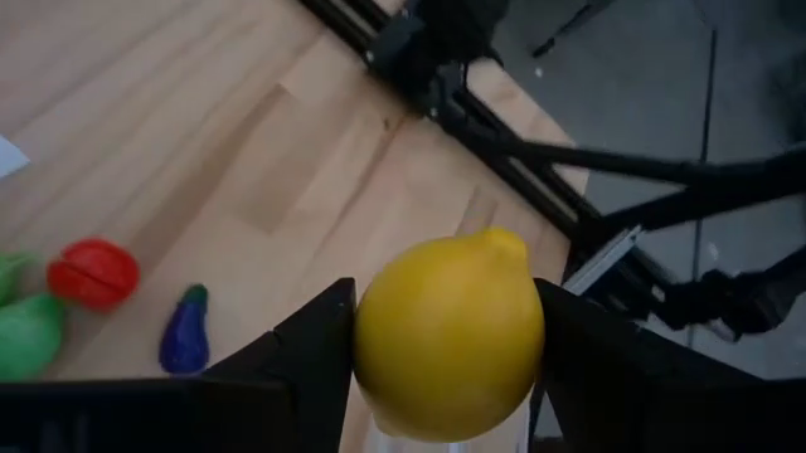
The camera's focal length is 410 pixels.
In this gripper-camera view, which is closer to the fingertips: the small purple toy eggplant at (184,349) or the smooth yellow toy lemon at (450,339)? smooth yellow toy lemon
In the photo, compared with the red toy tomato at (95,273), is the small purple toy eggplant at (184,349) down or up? down
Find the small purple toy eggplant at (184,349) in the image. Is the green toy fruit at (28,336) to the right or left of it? left
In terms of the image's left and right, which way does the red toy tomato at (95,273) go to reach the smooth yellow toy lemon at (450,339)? right
